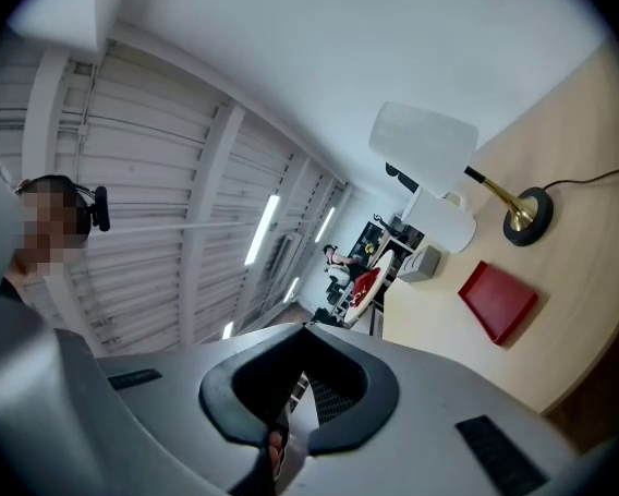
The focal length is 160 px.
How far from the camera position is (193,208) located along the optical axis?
5.970ft

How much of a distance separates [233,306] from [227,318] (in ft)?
1.642

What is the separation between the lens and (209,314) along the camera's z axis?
12.147ft

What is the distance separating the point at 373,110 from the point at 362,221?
4664mm

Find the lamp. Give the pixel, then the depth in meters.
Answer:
(423,152), 0.240 meters

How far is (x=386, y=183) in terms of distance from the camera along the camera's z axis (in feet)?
9.256

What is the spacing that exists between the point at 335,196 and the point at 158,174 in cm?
474.4

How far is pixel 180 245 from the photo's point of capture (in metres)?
2.087

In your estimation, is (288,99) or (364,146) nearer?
(288,99)

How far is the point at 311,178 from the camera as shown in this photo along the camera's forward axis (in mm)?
4296

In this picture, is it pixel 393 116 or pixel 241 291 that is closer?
pixel 393 116

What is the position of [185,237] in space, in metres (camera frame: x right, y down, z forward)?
(-1.763, -0.144, 2.008)

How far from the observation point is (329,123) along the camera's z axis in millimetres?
1391

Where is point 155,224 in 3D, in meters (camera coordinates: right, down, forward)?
(-1.934, -0.285, 1.588)

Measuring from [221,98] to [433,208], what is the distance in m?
2.225

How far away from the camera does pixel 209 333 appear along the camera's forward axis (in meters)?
4.142

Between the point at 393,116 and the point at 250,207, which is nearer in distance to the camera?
the point at 393,116

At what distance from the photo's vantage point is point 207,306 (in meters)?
3.460
